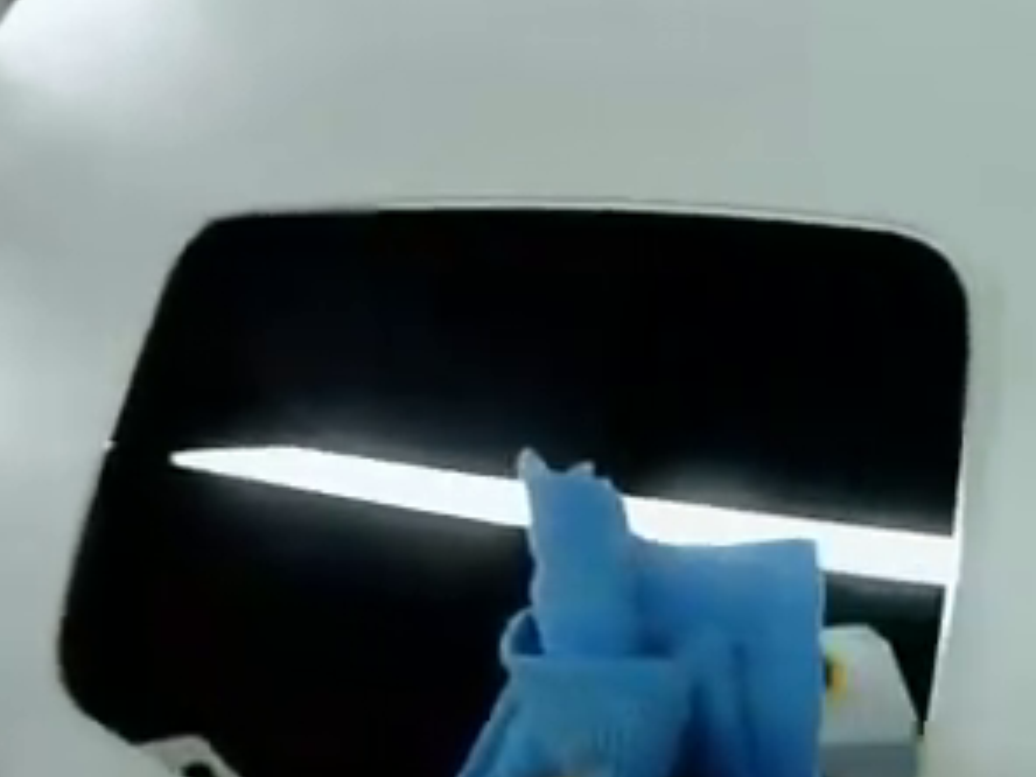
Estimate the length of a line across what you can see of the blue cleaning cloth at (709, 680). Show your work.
True span ≈ 5.0 cm
Opposite edges: (505, 636), (820, 705)
Apparent span = √((820 - 505)² + (705 - 636)²) = 322 px
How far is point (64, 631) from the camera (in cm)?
18.6
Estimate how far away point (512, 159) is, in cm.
18.8
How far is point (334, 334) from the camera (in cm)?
18.2
